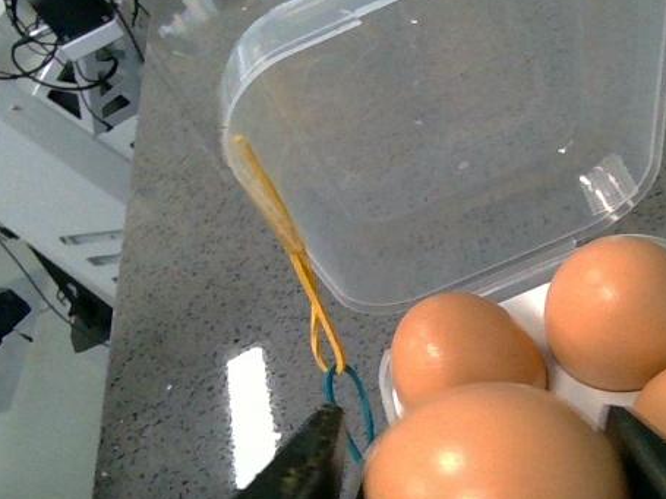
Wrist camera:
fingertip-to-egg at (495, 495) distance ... 1 inch
